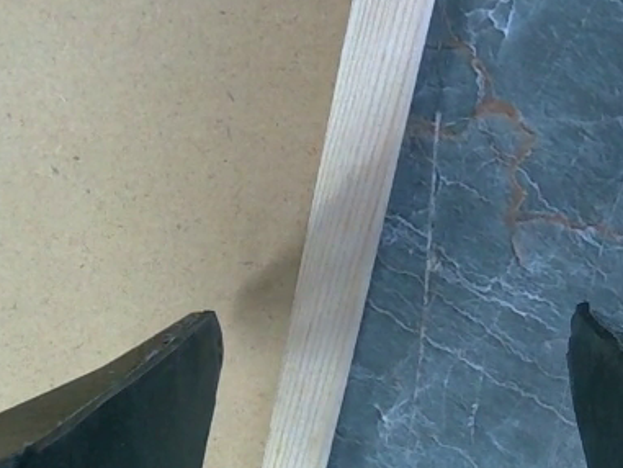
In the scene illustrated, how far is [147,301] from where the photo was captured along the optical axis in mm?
170

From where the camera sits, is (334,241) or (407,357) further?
(407,357)

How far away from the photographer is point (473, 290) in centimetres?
16.9

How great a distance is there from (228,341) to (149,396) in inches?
2.38

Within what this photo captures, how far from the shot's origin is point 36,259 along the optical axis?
16.9cm

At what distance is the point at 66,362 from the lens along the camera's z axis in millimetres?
177

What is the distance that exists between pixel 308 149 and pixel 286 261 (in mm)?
26

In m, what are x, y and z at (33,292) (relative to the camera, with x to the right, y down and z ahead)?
(-0.063, 0.014, 0.172)

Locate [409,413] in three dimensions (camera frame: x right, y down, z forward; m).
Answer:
(0.026, 0.047, 0.181)

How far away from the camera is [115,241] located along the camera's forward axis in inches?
6.52

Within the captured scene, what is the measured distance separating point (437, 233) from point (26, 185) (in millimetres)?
92

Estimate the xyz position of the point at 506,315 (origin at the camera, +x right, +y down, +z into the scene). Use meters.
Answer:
(0.048, 0.020, 0.170)

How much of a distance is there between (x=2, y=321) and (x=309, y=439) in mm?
77

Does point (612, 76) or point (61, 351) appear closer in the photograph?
point (612, 76)

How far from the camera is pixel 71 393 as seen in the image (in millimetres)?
102

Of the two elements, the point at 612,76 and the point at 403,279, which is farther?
the point at 403,279

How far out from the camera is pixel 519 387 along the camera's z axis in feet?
0.575

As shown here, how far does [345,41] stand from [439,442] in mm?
106

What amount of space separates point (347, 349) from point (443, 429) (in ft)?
0.133

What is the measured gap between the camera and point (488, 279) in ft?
0.549

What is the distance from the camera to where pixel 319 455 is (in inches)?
6.84
